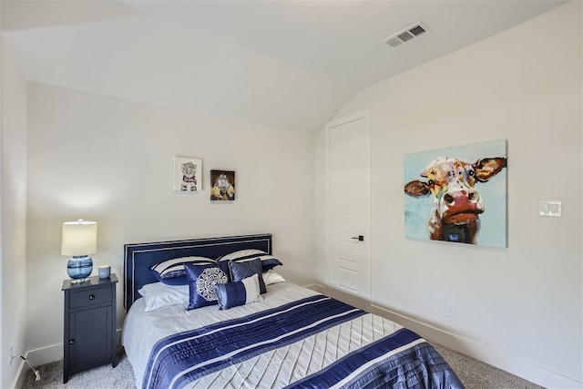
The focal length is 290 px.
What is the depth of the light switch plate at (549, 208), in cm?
212.9
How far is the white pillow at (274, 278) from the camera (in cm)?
303.1
